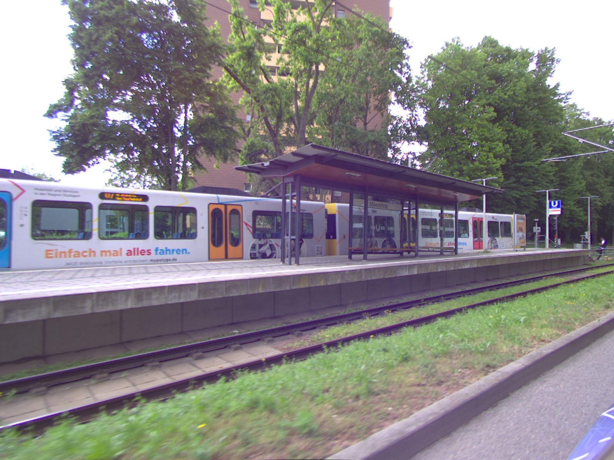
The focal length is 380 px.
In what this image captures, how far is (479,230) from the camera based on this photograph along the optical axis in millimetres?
25337

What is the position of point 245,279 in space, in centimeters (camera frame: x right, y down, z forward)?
(-133, 104, 826)

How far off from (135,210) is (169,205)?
2.55 meters

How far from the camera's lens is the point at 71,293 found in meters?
6.14

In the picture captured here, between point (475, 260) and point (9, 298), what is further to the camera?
point (475, 260)

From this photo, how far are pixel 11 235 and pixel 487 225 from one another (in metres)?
25.7

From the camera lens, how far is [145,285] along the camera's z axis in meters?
6.96

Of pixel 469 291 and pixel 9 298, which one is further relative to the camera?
pixel 469 291

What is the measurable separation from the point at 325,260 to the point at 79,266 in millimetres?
8084

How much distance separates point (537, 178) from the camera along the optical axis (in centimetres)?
3693

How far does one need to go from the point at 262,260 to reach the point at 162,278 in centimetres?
619

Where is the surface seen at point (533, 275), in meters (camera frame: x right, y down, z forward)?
(11.05, 2.14, 18.53)

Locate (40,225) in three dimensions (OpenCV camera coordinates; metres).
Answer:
(-7.68, -0.13, 11.02)

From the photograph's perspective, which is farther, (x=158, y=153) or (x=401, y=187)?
(x=158, y=153)

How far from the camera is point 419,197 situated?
1668 centimetres

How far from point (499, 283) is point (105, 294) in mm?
13756

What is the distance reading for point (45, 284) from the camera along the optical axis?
24.4 ft

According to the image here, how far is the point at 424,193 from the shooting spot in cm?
1675

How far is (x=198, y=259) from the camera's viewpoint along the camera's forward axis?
1392cm

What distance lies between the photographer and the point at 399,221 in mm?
20852

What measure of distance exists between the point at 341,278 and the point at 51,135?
1607cm

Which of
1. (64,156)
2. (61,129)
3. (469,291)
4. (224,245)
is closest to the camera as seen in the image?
(469,291)

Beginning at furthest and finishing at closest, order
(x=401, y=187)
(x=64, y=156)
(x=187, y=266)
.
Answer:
1. (x=64, y=156)
2. (x=401, y=187)
3. (x=187, y=266)
